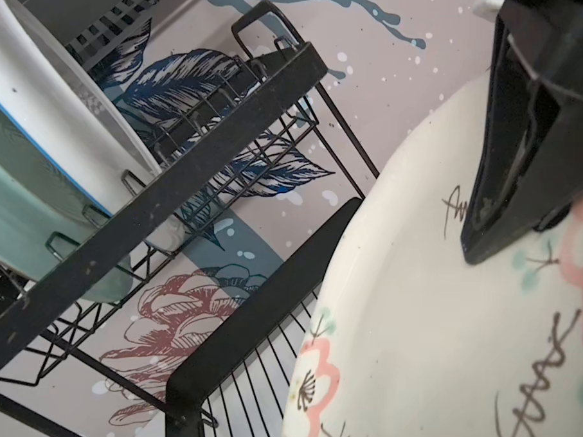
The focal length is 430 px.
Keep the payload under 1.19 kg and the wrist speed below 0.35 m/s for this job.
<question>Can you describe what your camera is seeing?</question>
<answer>A cream plate with a painted floral design is close to a black gripper finger, beside a black wire rack holding dishes, against a surface printed with leaves and flowers.</answer>
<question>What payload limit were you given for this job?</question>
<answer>The payload must stay under 1.19 kg.</answer>
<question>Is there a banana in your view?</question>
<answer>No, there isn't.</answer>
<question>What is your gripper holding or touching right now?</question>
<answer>A cream plate with painted flowers</answer>
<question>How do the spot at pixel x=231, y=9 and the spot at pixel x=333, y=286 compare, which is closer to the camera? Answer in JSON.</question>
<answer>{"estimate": "spot at pixel x=333, y=286"}</answer>
